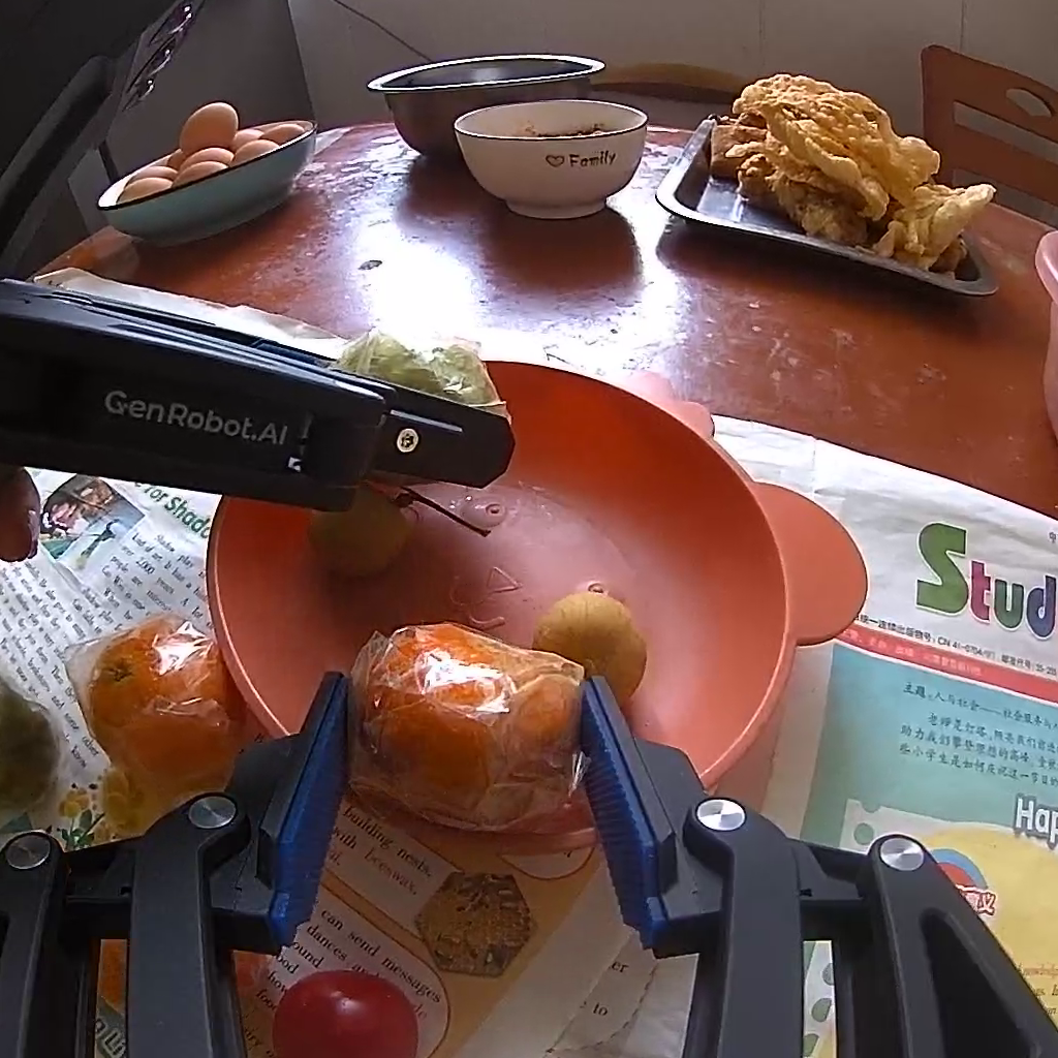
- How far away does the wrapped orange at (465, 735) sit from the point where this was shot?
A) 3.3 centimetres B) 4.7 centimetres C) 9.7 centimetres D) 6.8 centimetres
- C
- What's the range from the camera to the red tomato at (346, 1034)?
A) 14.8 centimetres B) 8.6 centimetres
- B
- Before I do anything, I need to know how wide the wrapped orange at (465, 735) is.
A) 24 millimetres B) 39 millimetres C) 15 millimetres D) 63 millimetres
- B
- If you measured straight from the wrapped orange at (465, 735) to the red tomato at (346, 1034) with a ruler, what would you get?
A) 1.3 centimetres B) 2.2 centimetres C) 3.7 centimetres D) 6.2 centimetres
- D
